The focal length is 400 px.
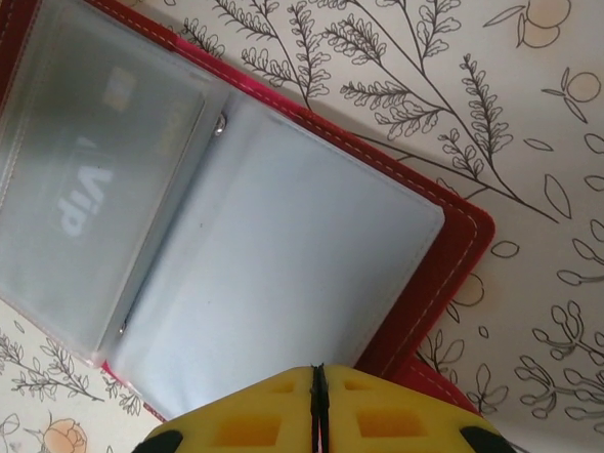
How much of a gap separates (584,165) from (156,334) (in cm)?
12.3

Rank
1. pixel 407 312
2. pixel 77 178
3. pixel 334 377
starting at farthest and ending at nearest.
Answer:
1. pixel 77 178
2. pixel 407 312
3. pixel 334 377

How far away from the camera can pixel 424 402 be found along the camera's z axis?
7.0 cm

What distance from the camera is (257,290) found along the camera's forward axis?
0.359ft

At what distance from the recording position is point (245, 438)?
7.2 centimetres

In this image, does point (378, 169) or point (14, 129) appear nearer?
point (378, 169)

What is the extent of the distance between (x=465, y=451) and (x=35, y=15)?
0.158 metres

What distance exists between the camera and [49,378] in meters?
0.143

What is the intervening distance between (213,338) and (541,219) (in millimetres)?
92

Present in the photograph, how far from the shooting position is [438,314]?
101mm

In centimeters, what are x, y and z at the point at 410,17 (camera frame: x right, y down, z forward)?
(2.8, -5.3, 10.1)

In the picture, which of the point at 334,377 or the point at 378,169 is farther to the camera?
the point at 378,169

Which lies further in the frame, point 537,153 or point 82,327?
point 82,327

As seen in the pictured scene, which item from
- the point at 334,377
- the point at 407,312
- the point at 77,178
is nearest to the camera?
the point at 334,377

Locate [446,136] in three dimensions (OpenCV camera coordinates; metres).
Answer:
(0.037, -0.023, 0.100)

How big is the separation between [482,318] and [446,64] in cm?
6.5

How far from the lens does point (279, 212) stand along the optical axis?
0.106 meters

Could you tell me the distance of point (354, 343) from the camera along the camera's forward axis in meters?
0.102

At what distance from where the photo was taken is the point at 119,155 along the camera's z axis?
4.58 inches

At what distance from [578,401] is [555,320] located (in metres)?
0.021

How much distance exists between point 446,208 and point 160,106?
0.081 metres

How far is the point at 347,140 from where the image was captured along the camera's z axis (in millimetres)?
105

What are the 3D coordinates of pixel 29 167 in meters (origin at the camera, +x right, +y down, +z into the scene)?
(-0.087, -0.019, 0.129)
